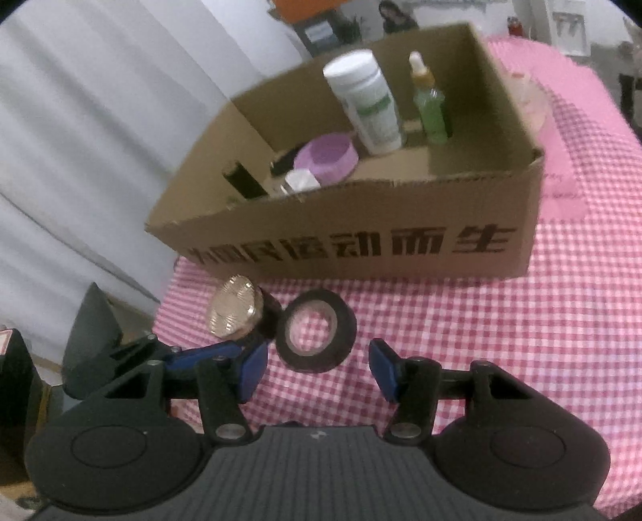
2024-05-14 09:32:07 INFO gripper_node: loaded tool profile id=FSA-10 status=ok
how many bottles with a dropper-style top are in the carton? There is one, a small green bottle.
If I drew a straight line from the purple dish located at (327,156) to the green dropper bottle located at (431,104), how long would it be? Around 137 millimetres
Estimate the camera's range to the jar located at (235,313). Around 231 millimetres
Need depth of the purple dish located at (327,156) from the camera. Around 328 millimetres
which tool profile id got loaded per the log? FSA-10
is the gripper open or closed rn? The gripper is open, with a wide gap between its blue-tipped fingers.
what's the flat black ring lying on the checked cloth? It looks like a roll of black tape.
